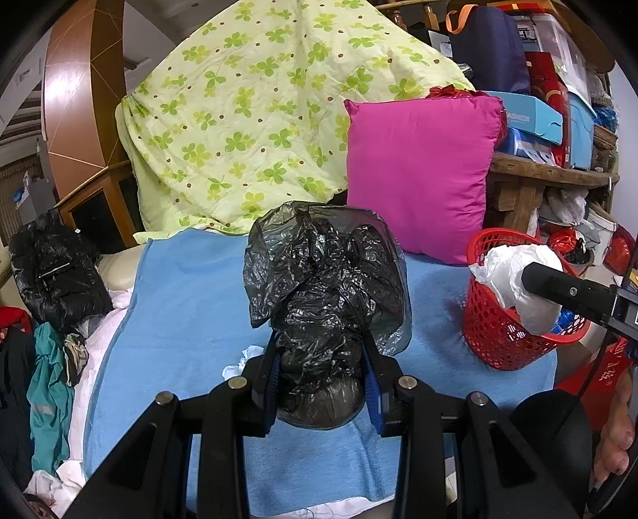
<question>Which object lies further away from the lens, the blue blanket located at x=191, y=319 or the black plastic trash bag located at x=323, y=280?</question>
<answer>The blue blanket.</answer>
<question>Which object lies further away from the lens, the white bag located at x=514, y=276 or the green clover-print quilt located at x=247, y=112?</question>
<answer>The green clover-print quilt.</answer>
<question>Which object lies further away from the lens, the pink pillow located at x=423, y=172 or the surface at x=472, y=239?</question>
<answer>The pink pillow located at x=423, y=172.</answer>
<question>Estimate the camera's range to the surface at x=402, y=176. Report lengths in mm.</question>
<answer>487 millimetres.</answer>
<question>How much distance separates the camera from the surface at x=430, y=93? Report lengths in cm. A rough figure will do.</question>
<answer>48 centimetres.</answer>
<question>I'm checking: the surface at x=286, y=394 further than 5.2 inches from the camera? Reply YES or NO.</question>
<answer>NO.</answer>
